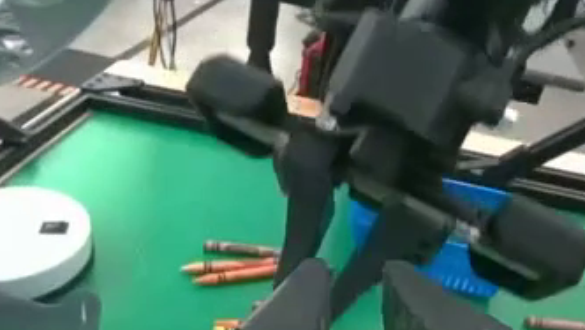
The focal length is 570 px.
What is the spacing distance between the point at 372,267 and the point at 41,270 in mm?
280

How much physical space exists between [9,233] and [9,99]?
2.42 meters

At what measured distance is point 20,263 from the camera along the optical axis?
41.7 cm

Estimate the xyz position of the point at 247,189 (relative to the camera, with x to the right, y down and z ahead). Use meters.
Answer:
(-0.047, 0.026, 0.602)

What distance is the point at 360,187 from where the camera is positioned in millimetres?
255

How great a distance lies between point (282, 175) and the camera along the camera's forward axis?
0.831ft

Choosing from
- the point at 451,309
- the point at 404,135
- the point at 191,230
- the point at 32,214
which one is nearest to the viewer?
the point at 451,309

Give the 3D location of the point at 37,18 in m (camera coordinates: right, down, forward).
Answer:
(-0.155, -0.089, 0.353)

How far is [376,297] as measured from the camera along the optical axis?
0.48 metres

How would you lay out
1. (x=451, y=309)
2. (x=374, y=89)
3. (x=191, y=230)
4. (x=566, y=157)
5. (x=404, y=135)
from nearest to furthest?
1. (x=451, y=309)
2. (x=374, y=89)
3. (x=404, y=135)
4. (x=191, y=230)
5. (x=566, y=157)

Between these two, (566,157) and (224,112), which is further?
(566,157)

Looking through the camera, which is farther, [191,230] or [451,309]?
[191,230]

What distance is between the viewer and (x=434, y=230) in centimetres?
23.0

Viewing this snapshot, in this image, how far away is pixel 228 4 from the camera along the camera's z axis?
13.639ft

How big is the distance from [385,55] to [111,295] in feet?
1.07

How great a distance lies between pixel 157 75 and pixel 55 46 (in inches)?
17.58

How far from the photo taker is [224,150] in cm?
67.0

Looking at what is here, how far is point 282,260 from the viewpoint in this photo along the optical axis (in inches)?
9.92

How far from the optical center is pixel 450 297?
87mm

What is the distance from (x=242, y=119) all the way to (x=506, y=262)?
0.14 m

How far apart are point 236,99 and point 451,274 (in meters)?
0.31

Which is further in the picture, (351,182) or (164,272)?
(164,272)

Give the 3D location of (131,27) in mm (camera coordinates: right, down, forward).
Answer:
(-1010, -860, 3635)
